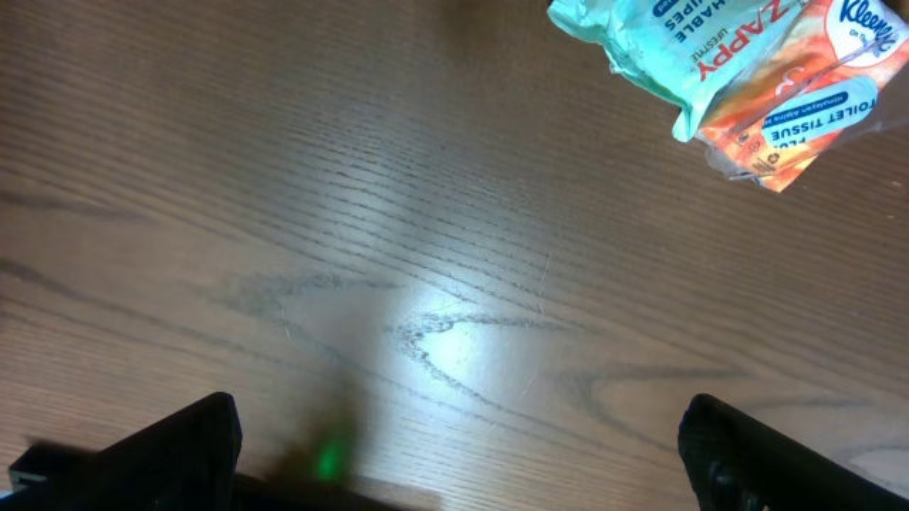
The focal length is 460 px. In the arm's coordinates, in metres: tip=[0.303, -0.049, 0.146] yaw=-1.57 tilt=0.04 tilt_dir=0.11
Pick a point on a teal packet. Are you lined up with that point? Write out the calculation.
Teal packet: at (679, 43)
Going straight down, the gripper lands at: (460, 196)
Offset right in the image ~ 0.082 m
Offset up in the image ~ 0.073 m
Image right, in the arm's axes = (cos(yaw), sin(yaw)) = (cos(-1.57), sin(-1.57)) = (0.001, -1.000)
Image up, in the arm's axes = (-sin(yaw), cos(yaw)) = (1.000, 0.001)
Move = offset right * image right + offset up * image up = 0.082 * (0.001, -1.000) + 0.073 * (1.000, 0.001) = (0.073, -0.082) m
New position = tip + move = (0.303, -0.049) + (0.073, -0.082) = (0.376, -0.131) m
Distance to move = sqrt(0.073**2 + (-0.082)**2) = 0.110 m
Lined up (within 0.02 m)? 0.110 >= 0.02, so no
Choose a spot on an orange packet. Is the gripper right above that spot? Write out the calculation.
Orange packet: at (784, 114)
Going straight down, the gripper lands at: (460, 196)
Offset right in the image ~ 0.133 m
Offset up in the image ~ 0.047 m
Image right, in the arm's axes = (cos(yaw), sin(yaw)) = (cos(-1.57), sin(-1.57)) = (0.001, -1.000)
Image up, in the arm's axes = (-sin(yaw), cos(yaw)) = (1.000, 0.001)
Move = offset right * image right + offset up * image up = 0.133 * (0.001, -1.000) + 0.047 * (1.000, 0.001) = (0.047, -0.133) m
New position = tip + move = (0.303, -0.049) + (0.047, -0.133) = (0.350, -0.182) m
Distance to move = sqrt(0.047**2 + (-0.133)**2) = 0.141 m
Lined up (within 0.02 m)? 0.141 >= 0.02, so no
